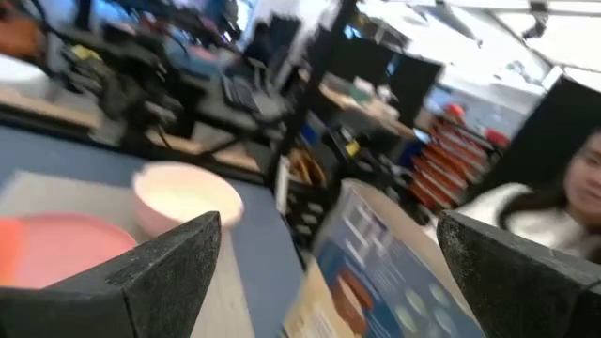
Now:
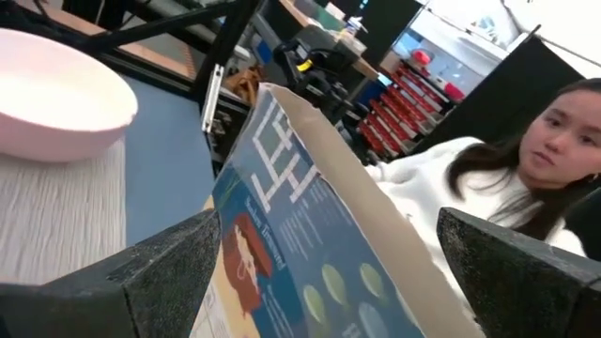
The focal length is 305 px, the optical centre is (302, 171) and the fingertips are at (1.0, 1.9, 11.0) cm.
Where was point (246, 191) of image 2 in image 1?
[345, 254]
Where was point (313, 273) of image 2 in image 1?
[401, 300]
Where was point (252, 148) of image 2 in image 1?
[343, 224]
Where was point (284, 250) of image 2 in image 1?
[379, 289]
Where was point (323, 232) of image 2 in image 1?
[404, 273]
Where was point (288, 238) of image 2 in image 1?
[382, 281]
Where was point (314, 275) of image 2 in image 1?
[402, 300]
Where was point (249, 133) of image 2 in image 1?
[339, 214]
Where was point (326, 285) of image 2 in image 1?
[411, 304]
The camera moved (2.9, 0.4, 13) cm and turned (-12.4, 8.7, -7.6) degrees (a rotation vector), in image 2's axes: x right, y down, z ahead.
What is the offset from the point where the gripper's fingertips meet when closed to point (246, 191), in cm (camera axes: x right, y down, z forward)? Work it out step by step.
Match in image 1: (345, 254)
Lens distortion: small
Corrected for the turn = (345, 254) rotated by (12.4, -8.7, 7.6) degrees = (291, 187)
Disparity in x = 291 - 246 = 45 px
Pixels from centre = 291 - 302 = -11 px
Depth = (focal length * move right - pixels from centre * move ahead) / disparity = (305 * 2.9 - (-11) * 13) / 45 = (884.5 - (-143)) / 45 = 1027.5 / 45 = 22.8 cm
Right of the camera = (x - centre x) * depth / focal length = (246 - 302) * 22.8 / 305 = -4.2 cm
Down from the camera = (y - centre y) * depth / focal length = (191 - 171) * 22.8 / 305 = 1.5 cm
Offset = (right, down, depth) - fingertips = (-4.2, 1.5, 22.8) - (1.0, 1.9, 11.0) = (-5.2, -0.4, 11.8) cm
Between the fingers? no
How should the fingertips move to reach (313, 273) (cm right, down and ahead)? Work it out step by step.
Match in image 1: (401, 300)
Lens distortion: small
Corrected for the turn = (401, 300) rotated by (12.4, -8.7, 7.6) degrees = (335, 233)
Disparity in y = 233 - 273 = -40 px
Pixels from centre = 233 - 171 = 62 px
Depth = (focal length * move down - pixels from centre * move ahead) / disparity = (305 * 0.4 - 62 * 13) / (-40) = (122 - 806) / (-40) = -684 / (-40) = 17.1 cm
Right of the camera = (x - centre x) * depth / focal length = (313 - 302) * 17.1 / 305 = 0.6 cm
Down from the camera = (y - centre y) * depth / focal length = (273 - 171) * 17.1 / 305 = 5.7 cm
Offset = (right, down, depth) - fingertips = (0.6, 5.7, 17.1) - (1.0, 1.9, 11.0) = (-0.4, 3.8, 6.1) cm
Between the fingers? no
